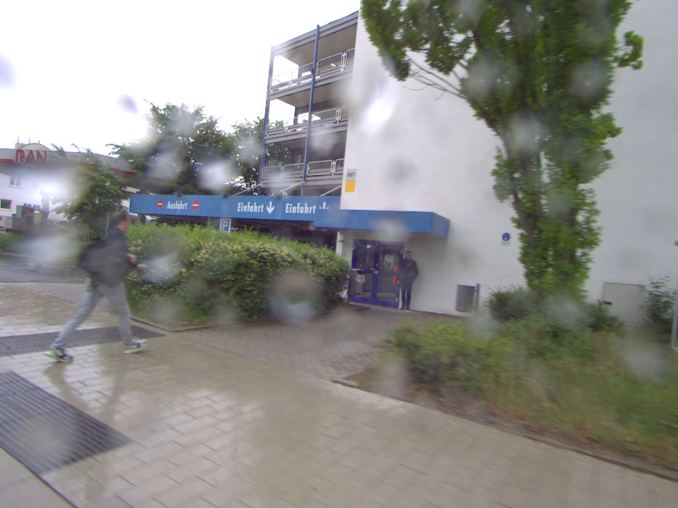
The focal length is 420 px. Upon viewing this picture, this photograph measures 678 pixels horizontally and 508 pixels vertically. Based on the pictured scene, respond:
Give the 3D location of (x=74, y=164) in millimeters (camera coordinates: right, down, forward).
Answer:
(-14205, -4640, 23323)

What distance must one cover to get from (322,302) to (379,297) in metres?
6.69

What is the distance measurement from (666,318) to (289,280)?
9252mm

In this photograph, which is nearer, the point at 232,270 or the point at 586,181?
the point at 586,181

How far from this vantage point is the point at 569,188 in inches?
215

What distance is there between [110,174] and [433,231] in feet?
65.5

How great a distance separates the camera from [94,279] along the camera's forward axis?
14.8ft

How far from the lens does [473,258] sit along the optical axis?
12.6m

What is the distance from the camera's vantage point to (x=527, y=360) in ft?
17.0

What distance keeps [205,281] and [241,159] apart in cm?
2470

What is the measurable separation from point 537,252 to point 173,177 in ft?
80.5

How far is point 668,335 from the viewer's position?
9.03 metres

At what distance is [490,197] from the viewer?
12.4 meters

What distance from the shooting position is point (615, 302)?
1030cm

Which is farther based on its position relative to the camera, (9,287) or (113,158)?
(113,158)

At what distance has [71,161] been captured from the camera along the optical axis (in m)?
23.3

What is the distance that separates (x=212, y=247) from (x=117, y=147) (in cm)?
2123

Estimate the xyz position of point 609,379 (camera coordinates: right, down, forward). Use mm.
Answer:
(3117, 1394, 4656)

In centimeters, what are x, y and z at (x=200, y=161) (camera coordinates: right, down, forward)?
(-857, -554, 2652)

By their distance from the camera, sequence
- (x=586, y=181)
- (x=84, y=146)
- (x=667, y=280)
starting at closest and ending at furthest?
(x=586, y=181) → (x=667, y=280) → (x=84, y=146)

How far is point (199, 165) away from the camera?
28.3 m

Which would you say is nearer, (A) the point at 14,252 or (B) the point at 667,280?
(B) the point at 667,280

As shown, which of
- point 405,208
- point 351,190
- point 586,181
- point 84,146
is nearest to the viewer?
point 586,181
